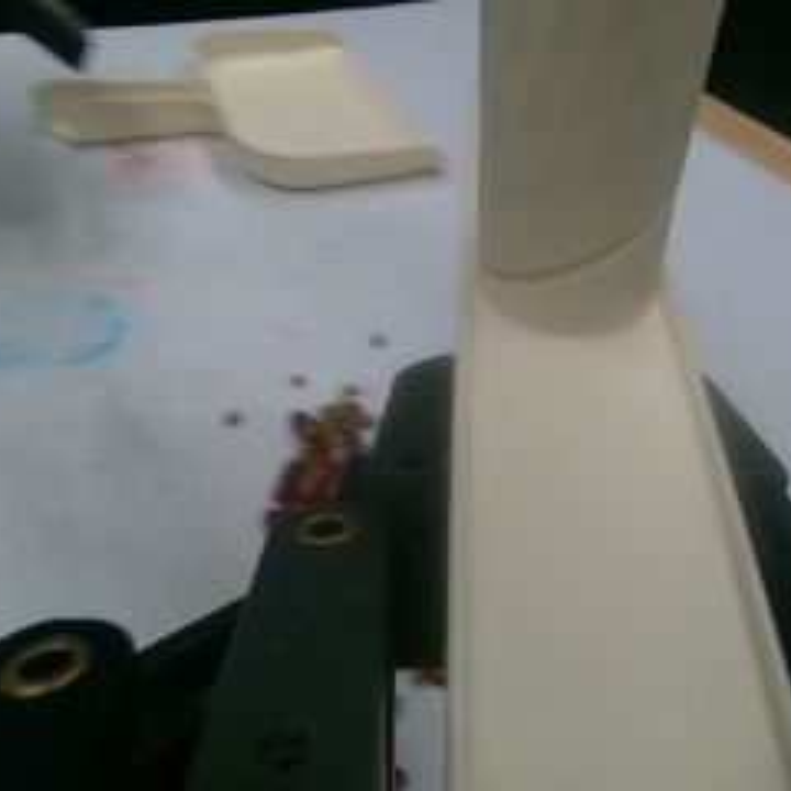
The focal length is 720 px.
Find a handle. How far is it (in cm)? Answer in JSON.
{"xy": [97, 110], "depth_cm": 35.2}
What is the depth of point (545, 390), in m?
0.088
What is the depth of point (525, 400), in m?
0.087
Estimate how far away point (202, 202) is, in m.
0.334
